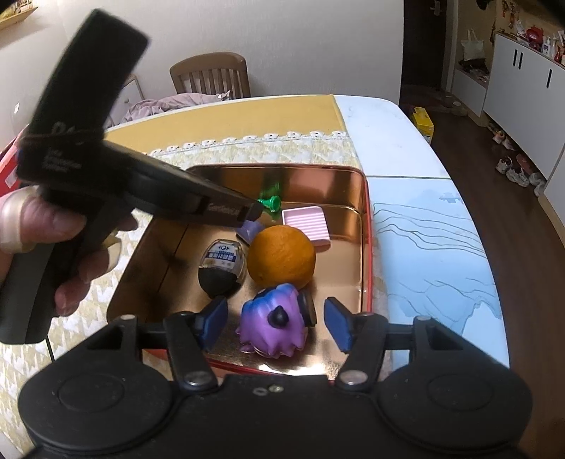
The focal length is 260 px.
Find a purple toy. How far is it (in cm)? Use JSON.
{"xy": [275, 321], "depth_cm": 14.5}
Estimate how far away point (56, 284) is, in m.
0.105
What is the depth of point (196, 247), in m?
0.262
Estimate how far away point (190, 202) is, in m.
0.112
